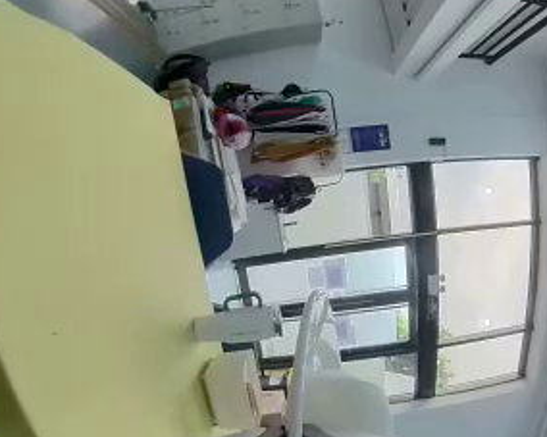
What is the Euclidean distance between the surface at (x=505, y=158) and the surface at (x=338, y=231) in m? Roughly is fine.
Roughly 2.6 m.
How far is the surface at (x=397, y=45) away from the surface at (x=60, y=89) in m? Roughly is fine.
Roughly 3.9 m.
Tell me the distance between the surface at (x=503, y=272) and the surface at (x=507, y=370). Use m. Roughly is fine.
Roughly 1.8 m.
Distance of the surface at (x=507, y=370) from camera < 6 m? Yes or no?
Yes.
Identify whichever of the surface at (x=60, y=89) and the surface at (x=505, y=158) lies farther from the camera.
The surface at (x=505, y=158).
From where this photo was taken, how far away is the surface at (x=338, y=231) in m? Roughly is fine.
Roughly 3.8 m.
